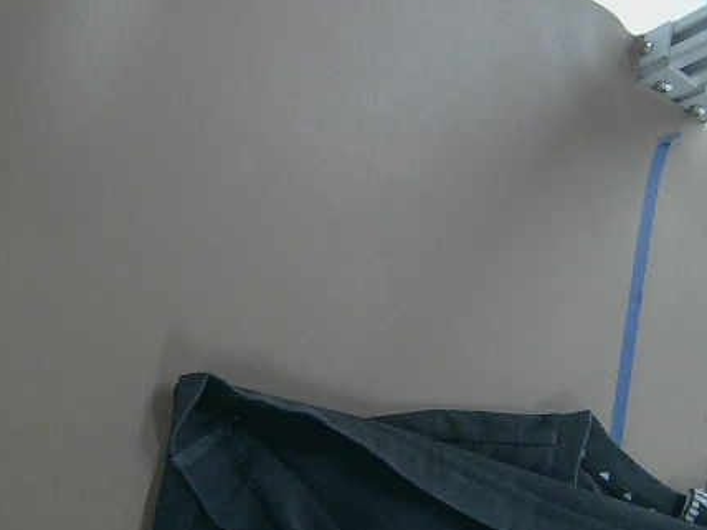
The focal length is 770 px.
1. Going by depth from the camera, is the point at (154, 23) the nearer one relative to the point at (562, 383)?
Yes.
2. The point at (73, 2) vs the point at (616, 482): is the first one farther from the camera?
No.
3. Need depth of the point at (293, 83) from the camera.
Around 35.8cm.
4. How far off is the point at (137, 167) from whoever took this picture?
Around 31.5cm.
